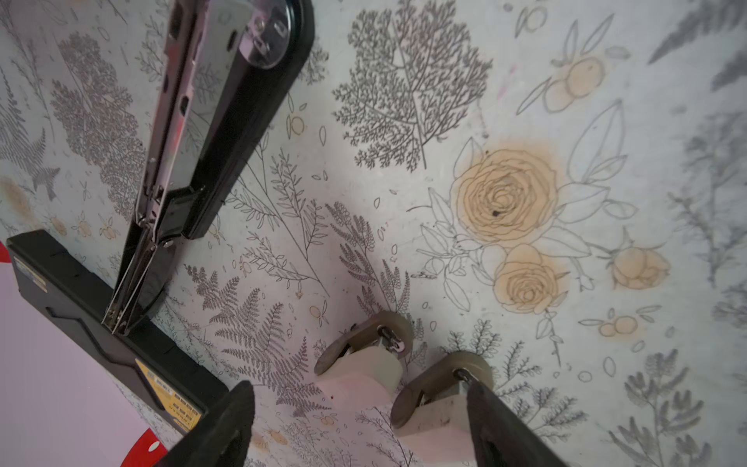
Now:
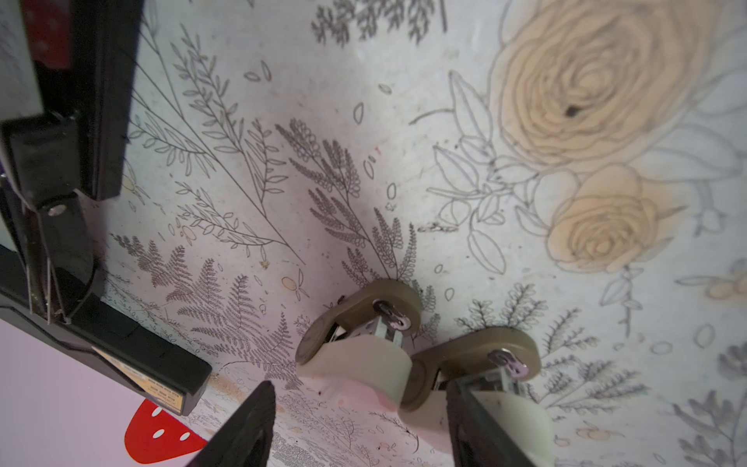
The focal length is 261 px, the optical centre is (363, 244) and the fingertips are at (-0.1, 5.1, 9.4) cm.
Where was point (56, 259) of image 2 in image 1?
[147, 278]
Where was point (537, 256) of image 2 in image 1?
[489, 299]
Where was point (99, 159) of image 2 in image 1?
[204, 213]
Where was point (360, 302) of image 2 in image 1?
[367, 328]
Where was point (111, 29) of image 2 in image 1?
[241, 148]
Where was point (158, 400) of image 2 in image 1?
[173, 421]
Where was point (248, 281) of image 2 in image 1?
[282, 308]
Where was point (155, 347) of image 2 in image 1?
[186, 365]
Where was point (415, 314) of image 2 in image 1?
[409, 341]
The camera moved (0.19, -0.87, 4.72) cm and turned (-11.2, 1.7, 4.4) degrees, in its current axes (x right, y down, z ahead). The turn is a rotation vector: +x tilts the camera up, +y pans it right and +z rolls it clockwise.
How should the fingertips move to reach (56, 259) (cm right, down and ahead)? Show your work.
Match in image 1: (147, 278)
Lens distortion: small
Corrected for the turn = (147, 278) rotated by (11.2, -1.7, -4.4) degrees = (138, 244)
Parallax in x = 138 - 56 = 82 px
Pixels from centre = 138 - 363 = -225 px
Depth = (focal length × move right - pixels from centre × move ahead) / parallax = (261 × 0.19 - (-225) × 4.72) / 82 = (49.59 - (-1062)) / 82 = 1111.59 / 82 = 13.6 cm
Right of the camera = (x - centre x) × depth / focal length = (56 - 363) × 13.6 / 261 = -16.0 cm
Down from the camera = (y - centre y) × depth / focal length = (259 - 244) × 13.6 / 261 = 0.8 cm
From the fingertips = (right, down, depth) - fingertips = (-16.0, 0.8, 13.6) - (-0.1, 5.1, 9.4) = (-15.9, -4.3, 4.2) cm
Between the fingers? no
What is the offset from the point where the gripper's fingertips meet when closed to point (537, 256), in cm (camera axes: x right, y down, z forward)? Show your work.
Match in image 1: (489, 299)
Lens distortion: small
Corrected for the turn = (489, 299) rotated by (11.2, -1.7, -4.4) degrees = (479, 238)
Parallax in x = 479 - 537 = -58 px
Pixels from centre = 479 - 363 = 116 px
Depth = (focal length × move right - pixels from centre × move ahead) / parallax = (261 × 0.19 - 116 × 4.72) / (-58) = (49.59 - 547.52) / (-58) = -497.93 / (-58) = 8.6 cm
Right of the camera = (x - centre x) × depth / focal length = (537 - 363) × 8.6 / 261 = 5.7 cm
Down from the camera = (y - centre y) × depth / focal length = (256 - 244) × 8.6 / 261 = 0.4 cm
From the fingertips = (right, down, depth) - fingertips = (5.7, 0.4, 8.6) - (-0.1, 5.1, 9.4) = (5.8, -4.7, -0.8) cm
Between the fingers? no
